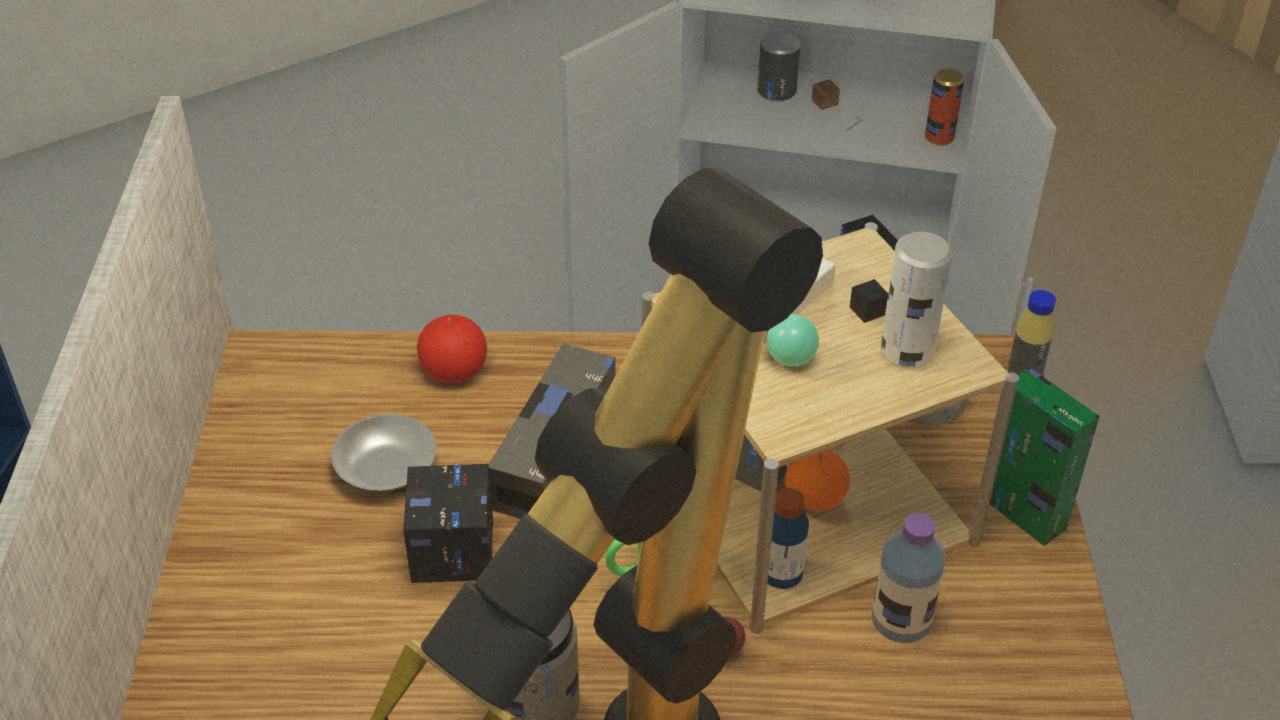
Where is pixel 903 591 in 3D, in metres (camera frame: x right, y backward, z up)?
(0.260, -1.562, -0.228)

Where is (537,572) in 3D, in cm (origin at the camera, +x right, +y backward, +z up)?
(-7.7, -119.5, -16.0)

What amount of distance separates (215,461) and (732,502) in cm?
58.6

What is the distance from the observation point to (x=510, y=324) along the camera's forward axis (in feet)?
10.88

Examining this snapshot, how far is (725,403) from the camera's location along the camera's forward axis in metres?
1.20

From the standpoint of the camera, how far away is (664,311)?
115.8 cm

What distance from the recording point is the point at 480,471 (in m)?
1.67

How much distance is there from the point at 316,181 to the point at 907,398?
2.42 metres

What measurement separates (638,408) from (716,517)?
0.15 meters

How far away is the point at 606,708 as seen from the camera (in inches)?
61.30

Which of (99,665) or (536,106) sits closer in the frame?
(99,665)

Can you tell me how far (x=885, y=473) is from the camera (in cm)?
177.4

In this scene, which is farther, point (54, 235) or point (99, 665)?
point (54, 235)

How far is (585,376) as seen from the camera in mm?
1796

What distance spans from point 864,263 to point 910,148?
123.9 centimetres

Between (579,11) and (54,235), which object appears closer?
(54,235)

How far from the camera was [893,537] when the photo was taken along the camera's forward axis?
1.57 meters
